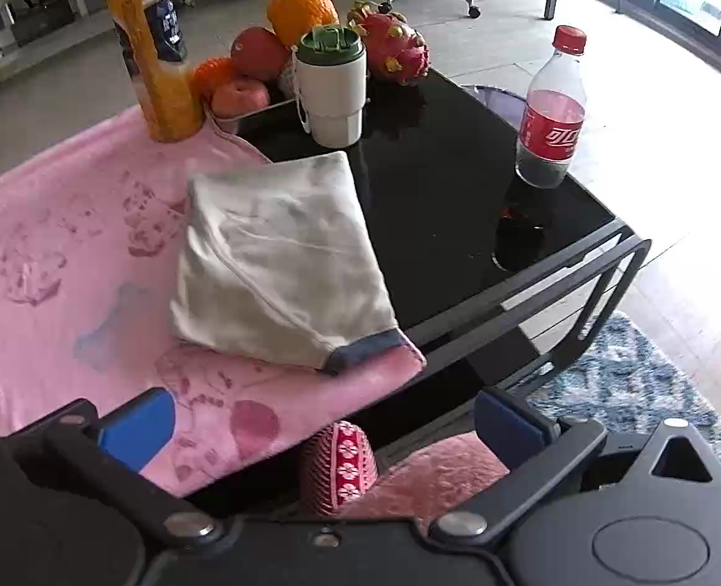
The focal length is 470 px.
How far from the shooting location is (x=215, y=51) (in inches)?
64.31

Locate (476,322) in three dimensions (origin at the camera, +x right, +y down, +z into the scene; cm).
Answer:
(10.9, 2.8, 42.9)

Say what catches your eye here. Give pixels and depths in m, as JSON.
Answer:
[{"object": "glossy black table", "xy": [450, 174], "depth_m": 0.547}]

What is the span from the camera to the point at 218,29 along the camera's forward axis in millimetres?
1786

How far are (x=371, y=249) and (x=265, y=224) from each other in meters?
0.112

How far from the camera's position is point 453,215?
50.5 centimetres

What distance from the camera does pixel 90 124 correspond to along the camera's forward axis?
54.38 inches

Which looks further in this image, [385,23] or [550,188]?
[385,23]

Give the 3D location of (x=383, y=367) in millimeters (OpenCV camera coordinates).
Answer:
(20, 62, 391)

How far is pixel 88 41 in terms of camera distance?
1890mm

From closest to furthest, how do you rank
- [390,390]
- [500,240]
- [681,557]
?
[681,557]
[390,390]
[500,240]

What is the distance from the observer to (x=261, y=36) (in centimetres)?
56.8

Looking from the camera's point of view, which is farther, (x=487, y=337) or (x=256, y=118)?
(x=256, y=118)

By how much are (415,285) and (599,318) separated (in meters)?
0.395

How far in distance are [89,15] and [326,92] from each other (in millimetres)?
2036

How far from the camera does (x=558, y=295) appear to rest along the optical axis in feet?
1.474

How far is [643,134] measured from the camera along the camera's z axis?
4.021 ft

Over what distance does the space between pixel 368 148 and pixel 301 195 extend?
0.460ft
